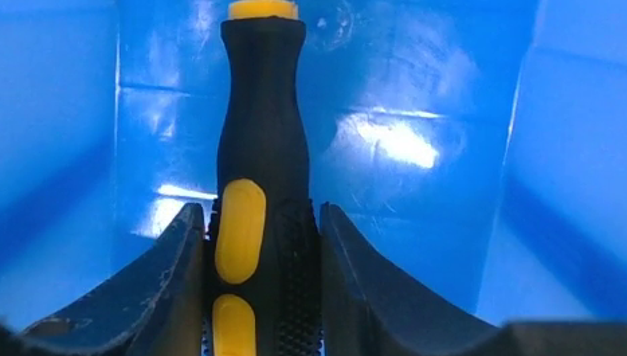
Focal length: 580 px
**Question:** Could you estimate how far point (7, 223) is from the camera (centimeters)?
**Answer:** Maybe 11.5 centimeters.

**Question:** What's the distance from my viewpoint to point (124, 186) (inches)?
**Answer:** It's 7.2 inches away.

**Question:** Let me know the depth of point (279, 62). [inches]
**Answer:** That's 5.0 inches.

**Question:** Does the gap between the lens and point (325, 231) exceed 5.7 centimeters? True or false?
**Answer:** True.

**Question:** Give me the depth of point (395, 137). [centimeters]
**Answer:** 18.4 centimeters from the camera.

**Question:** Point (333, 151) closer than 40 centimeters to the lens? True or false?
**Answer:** True.

